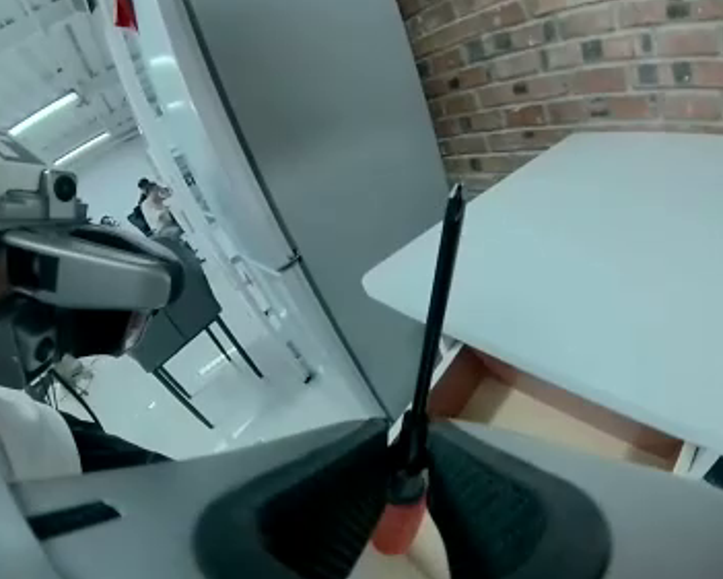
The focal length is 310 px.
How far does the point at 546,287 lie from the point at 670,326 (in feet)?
0.329

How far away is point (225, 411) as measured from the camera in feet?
4.726

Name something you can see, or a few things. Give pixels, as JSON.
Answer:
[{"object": "red handle", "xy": [394, 514]}, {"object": "screwdriver", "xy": [425, 330]}]

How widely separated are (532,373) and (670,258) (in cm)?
17.0

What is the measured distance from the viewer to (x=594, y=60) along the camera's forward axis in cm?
41.3

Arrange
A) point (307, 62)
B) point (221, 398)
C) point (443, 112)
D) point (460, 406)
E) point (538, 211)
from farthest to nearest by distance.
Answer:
1. point (221, 398)
2. point (443, 112)
3. point (307, 62)
4. point (460, 406)
5. point (538, 211)

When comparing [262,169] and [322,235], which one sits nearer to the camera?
[262,169]

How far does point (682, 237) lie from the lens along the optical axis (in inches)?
7.69

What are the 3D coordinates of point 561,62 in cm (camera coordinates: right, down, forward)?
(40.4, -47.2, 46.7)

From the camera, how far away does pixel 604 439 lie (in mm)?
296

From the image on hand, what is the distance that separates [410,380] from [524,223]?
0.745m

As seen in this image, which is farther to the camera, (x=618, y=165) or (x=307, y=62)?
(x=307, y=62)

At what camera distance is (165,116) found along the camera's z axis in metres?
0.749

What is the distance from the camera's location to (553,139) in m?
0.588

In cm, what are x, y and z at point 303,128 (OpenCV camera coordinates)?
(-12.4, -32.2, 58.5)

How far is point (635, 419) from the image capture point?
0.126m

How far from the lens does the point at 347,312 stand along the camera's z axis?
76.2cm

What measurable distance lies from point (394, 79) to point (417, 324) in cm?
68.5
